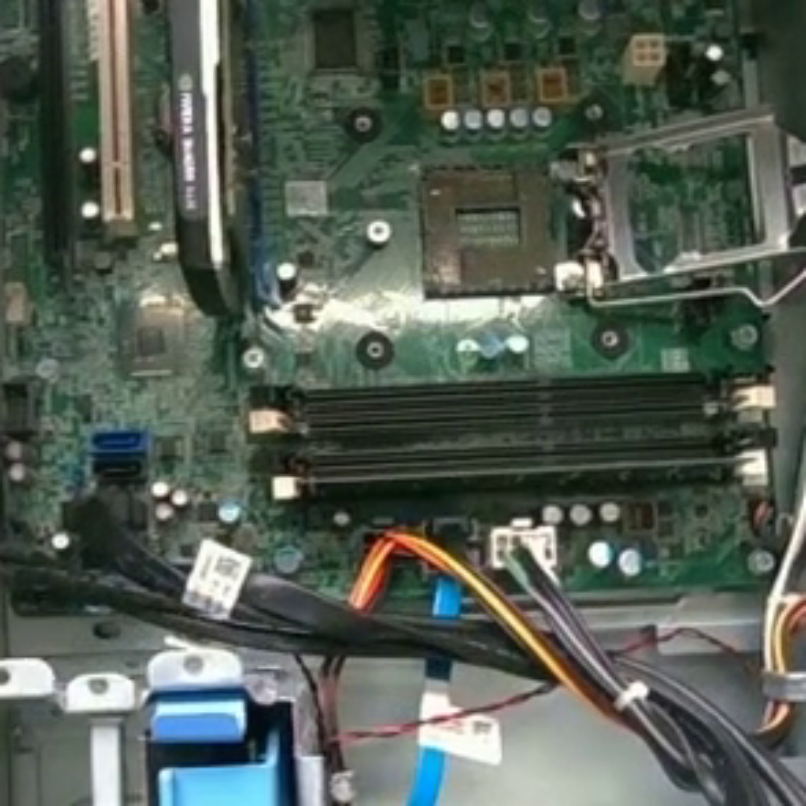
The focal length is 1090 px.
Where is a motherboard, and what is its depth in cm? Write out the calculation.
Pixel: (398, 193)
Edge pixels: (4, 242), (788, 242)
Apparent size = 788 − 4 = 784 px
Actual size ≈ 24.3 cm
Distance = focal length × actual size / apparent size = 1090 × 24.3 / 784 = 33.8 cm
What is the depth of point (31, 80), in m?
0.350
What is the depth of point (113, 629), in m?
0.358
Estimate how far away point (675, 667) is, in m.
0.348
